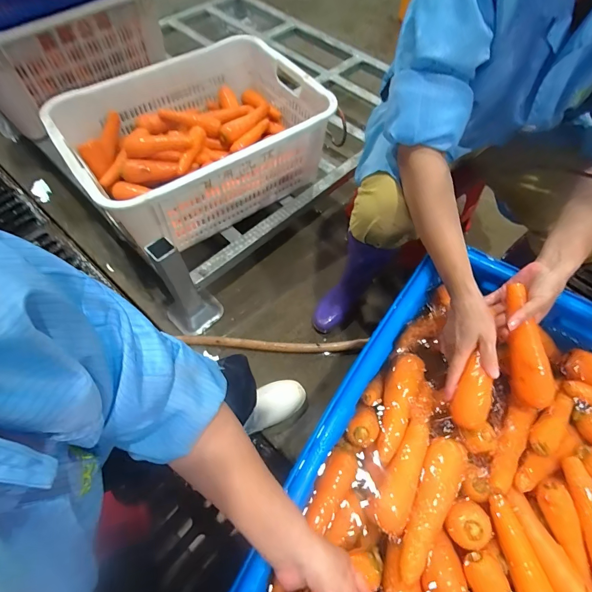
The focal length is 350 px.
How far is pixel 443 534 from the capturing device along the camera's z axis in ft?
1.50

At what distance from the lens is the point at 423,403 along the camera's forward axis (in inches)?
21.14

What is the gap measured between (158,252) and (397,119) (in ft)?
1.68

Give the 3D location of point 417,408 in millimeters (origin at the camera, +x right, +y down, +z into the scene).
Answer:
(182, 169, 530)

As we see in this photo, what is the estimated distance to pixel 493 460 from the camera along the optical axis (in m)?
0.49

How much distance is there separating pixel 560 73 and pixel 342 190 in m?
0.69

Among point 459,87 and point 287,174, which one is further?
point 287,174

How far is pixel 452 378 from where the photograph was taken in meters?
0.52

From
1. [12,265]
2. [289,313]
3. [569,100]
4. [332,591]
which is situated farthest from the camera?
[289,313]

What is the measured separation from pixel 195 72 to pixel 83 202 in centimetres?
55.7

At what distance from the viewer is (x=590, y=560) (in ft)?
1.47

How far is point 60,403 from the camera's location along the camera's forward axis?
0.20 metres

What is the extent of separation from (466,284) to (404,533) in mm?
344

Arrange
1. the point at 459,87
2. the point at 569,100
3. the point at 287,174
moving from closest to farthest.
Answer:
the point at 459,87, the point at 569,100, the point at 287,174

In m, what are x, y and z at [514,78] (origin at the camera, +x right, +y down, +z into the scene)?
(0.334, -0.333, 0.541)

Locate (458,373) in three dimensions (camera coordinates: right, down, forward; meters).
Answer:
(0.236, 0.113, 0.514)

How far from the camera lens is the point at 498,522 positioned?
0.46m

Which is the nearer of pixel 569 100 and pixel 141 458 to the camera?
pixel 141 458

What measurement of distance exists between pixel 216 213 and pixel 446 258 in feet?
1.82

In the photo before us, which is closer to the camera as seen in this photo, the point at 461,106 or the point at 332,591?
the point at 332,591

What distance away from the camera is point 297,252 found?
108.4 centimetres

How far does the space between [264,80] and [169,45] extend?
669 millimetres

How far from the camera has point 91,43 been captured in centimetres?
94.5
